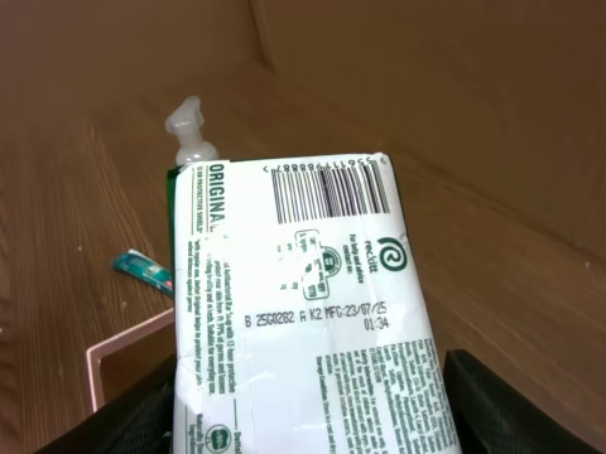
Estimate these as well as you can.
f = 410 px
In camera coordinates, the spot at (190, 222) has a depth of 8.7 centimetres.
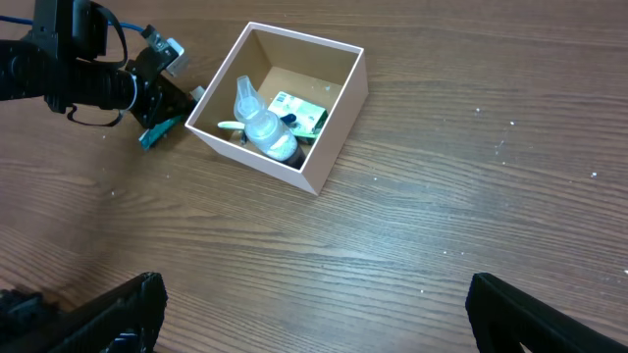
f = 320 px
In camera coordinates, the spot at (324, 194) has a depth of 46.5 centimetres.
